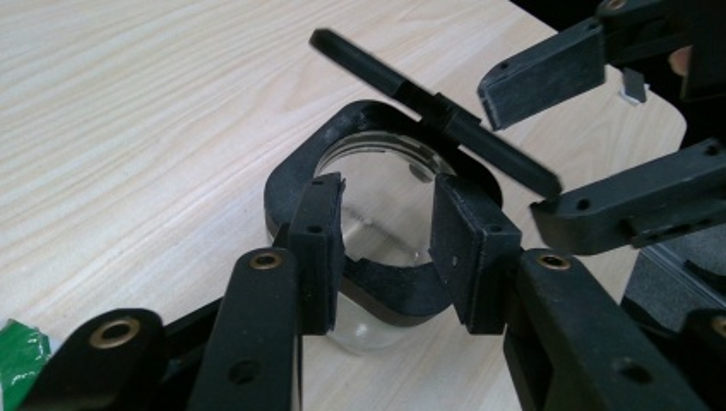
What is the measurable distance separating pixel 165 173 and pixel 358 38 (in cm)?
19.1

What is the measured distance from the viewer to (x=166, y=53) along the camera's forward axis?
0.840ft

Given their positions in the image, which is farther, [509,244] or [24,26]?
[24,26]

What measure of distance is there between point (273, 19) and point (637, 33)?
26.0 centimetres

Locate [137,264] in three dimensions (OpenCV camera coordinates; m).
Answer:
(-0.111, 0.029, 0.182)

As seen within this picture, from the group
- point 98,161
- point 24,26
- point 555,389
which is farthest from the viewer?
point 24,26

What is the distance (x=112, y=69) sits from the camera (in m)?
0.24

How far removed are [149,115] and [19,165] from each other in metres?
0.07

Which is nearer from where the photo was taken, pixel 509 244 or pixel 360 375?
pixel 509 244

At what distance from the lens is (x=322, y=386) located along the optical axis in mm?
172

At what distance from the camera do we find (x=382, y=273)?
11.3 centimetres

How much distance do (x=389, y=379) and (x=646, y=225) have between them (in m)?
0.13

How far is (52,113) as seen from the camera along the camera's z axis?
0.701 feet

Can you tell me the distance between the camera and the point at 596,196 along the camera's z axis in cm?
10.2

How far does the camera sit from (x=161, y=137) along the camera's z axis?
22.1 centimetres

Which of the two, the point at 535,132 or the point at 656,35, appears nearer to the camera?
the point at 656,35

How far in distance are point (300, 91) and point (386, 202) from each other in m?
0.10

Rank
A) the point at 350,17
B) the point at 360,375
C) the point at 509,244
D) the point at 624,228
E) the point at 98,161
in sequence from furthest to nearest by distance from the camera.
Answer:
1. the point at 350,17
2. the point at 98,161
3. the point at 360,375
4. the point at 624,228
5. the point at 509,244

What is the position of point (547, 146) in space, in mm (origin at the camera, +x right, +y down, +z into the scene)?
(145, -47, 292)

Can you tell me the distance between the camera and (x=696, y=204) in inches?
3.76

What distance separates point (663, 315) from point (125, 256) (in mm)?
1317

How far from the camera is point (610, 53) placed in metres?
0.12

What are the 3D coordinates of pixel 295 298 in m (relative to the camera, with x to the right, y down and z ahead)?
(-0.012, 0.016, 0.066)
